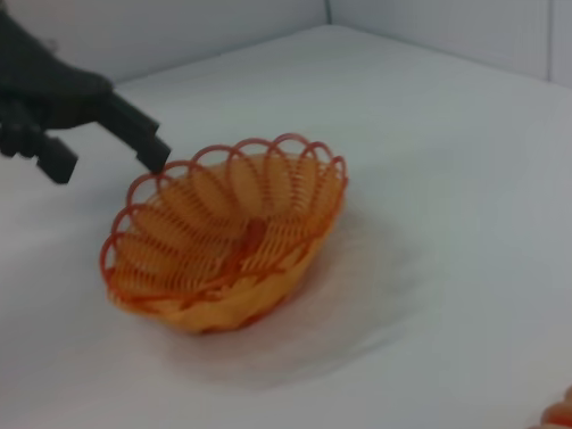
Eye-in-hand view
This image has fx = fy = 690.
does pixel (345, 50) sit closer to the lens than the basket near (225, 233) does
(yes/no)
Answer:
no
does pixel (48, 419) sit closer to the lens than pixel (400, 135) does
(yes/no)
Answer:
yes
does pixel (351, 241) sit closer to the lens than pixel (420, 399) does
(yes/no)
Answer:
no
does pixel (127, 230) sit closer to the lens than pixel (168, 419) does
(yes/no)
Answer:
no
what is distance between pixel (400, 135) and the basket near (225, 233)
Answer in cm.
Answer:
roughly 19.3 cm
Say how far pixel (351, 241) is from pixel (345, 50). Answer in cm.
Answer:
roughly 42.7 cm
